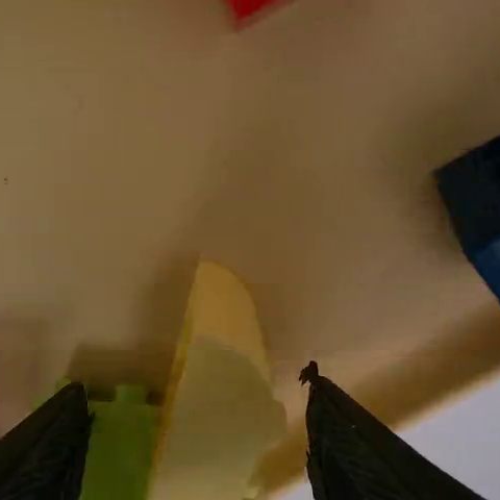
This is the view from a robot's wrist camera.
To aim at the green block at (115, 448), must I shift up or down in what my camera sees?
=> Down
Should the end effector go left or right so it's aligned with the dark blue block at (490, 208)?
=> Right
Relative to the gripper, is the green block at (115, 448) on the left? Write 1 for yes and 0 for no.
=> 1
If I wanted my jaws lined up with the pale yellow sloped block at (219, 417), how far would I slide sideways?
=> 0.4 cm right
